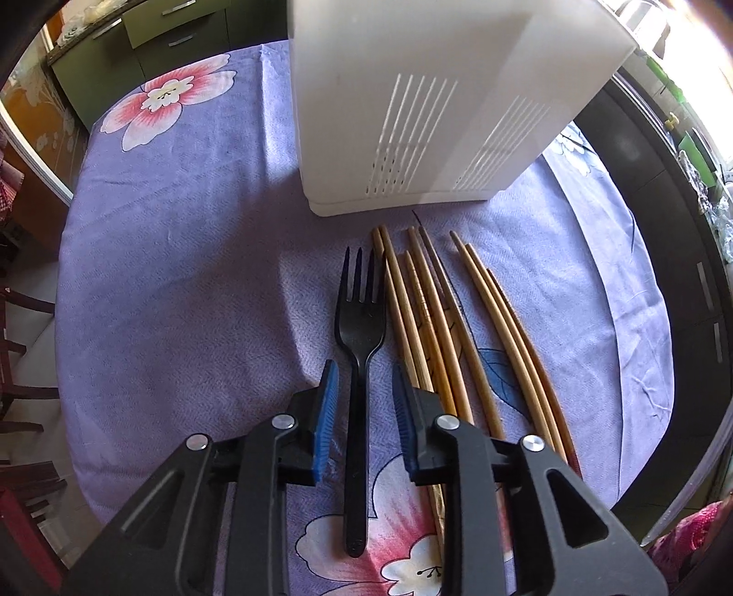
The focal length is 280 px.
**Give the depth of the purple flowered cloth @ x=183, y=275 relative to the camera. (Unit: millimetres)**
136 millimetres

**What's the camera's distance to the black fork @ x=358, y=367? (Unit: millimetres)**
132 millimetres

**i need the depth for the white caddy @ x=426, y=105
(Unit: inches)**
3.3 inches

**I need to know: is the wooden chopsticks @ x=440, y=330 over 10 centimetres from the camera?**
yes

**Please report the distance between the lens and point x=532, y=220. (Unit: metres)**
0.183 metres

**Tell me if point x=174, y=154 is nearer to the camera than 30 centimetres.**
yes

